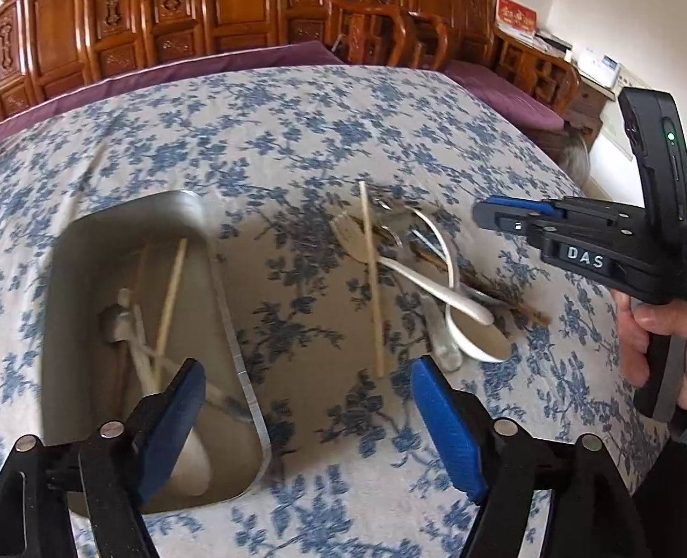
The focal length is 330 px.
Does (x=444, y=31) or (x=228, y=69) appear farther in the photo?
(x=228, y=69)

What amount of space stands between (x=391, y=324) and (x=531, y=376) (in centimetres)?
12.5

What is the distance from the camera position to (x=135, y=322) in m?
0.202

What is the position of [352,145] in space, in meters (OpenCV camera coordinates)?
(0.013, -0.160, 0.376)

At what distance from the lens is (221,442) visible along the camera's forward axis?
0.563 ft

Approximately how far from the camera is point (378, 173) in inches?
13.66

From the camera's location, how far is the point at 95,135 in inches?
13.88

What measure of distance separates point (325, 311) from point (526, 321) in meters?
0.176

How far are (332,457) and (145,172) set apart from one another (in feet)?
1.103

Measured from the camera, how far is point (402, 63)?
27.04 inches

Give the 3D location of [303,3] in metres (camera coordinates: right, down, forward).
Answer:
(-0.116, -1.009, 0.892)

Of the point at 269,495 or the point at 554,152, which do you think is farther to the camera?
the point at 554,152

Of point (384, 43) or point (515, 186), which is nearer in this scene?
point (515, 186)

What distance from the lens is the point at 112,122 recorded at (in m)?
0.372

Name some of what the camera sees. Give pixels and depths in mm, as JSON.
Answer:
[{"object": "metal tray", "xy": [195, 304], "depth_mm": 222}]

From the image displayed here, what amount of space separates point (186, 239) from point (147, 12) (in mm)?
1127

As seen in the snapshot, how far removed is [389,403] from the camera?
7.98 inches

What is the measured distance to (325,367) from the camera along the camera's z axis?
212 mm
